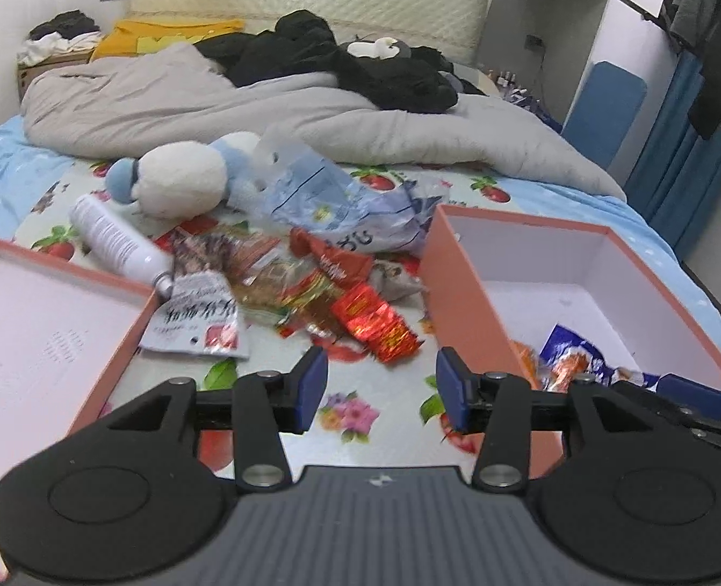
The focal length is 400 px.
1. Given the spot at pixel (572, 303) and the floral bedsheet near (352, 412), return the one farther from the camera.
The spot at pixel (572, 303).
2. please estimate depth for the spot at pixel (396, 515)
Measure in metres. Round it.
About 0.05 m.
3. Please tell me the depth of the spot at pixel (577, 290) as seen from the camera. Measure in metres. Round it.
About 0.60 m.
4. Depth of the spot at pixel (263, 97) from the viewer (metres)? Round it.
About 0.74 m.
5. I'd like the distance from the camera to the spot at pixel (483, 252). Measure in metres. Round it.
About 0.54 m.
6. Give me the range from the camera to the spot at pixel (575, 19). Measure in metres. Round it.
About 1.51 m.
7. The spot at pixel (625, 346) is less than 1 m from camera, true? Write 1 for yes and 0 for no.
1
